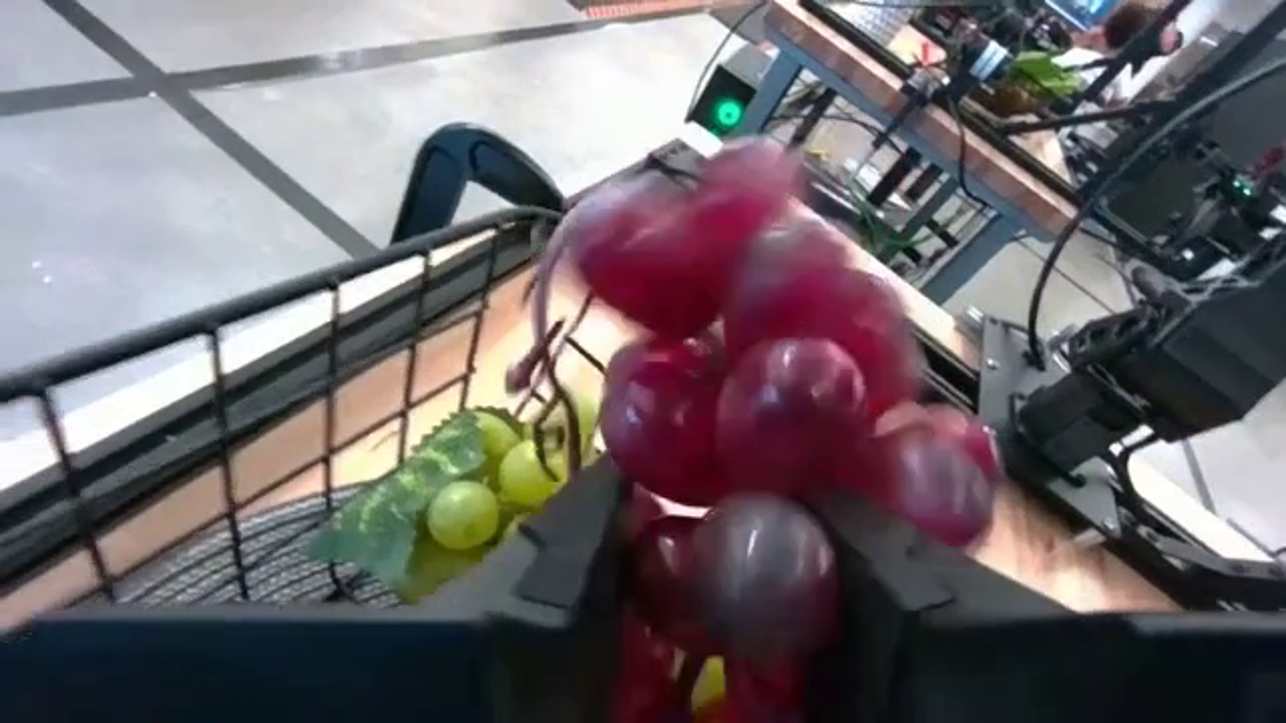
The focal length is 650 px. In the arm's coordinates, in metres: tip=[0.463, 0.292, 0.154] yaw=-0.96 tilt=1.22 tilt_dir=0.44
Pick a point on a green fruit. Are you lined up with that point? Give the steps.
Green fruit: pixel (467, 509)
Spot straight below the gripper: (707, 481)
Gap right in the picture ≈ -0.031 m
Gap up in the picture ≈ 0.023 m (measured parallel to the ground, though from here the point appears below the landing spot)
Picture right, in the arm's axes = (cos(yaw), sin(yaw)) = (cos(-0.96), sin(-0.96)) = (0.574, -0.819)
Picture up, in the arm's axes = (-sin(yaw), cos(yaw)) = (0.819, 0.574)
Move = gap right * picture right + gap up * picture up = -0.031 * (0.574, -0.819) + 0.023 * (0.819, 0.574) = (0.001, 0.039) m
Goal = tip + move = (0.463, 0.292) + (0.001, 0.039) = (0.464, 0.331) m
Length of the move = sqrt(0.001^2 + 0.039^2) = 0.039 m
Lined up (within 0.02 m)? 0.039 >= 0.02, so no
